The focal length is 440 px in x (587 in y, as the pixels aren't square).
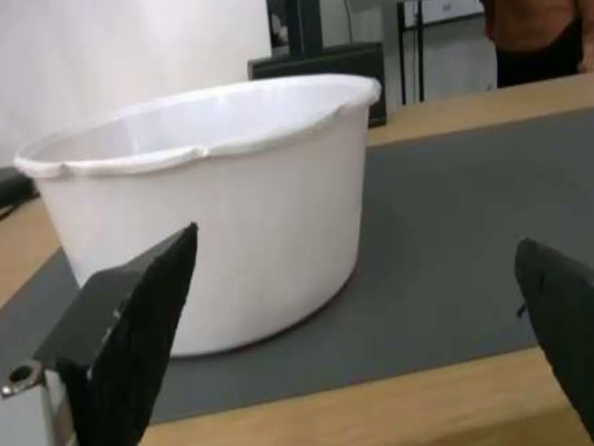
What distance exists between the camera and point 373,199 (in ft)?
1.376

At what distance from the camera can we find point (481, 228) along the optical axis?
33.3 centimetres

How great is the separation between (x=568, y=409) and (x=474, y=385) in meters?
0.040

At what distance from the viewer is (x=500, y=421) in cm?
18.5

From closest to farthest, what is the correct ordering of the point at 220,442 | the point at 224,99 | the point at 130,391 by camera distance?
the point at 130,391, the point at 220,442, the point at 224,99

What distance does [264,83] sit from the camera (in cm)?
40.3

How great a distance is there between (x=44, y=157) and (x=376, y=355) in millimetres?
239

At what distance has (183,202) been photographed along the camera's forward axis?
0.208 m

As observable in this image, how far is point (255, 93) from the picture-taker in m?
0.399

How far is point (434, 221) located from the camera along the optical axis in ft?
1.165

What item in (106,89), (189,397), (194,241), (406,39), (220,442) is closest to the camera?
(194,241)

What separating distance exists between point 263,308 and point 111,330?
15.9cm

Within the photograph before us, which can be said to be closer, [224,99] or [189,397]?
[189,397]

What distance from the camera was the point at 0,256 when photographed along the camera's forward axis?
45.1cm

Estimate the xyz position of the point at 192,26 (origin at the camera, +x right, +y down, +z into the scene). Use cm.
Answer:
(-17.7, -25.0, 76.9)

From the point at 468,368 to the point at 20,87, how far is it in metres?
0.814

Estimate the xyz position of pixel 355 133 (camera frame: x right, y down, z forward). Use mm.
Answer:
(35, -39, 256)

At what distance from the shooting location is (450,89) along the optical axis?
9.966 feet

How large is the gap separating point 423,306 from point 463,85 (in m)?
3.077

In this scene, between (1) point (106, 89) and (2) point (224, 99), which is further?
(1) point (106, 89)

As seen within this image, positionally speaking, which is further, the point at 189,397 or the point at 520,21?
the point at 520,21

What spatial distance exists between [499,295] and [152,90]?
680 mm

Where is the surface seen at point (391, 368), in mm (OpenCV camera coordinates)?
(49, 56, 221)
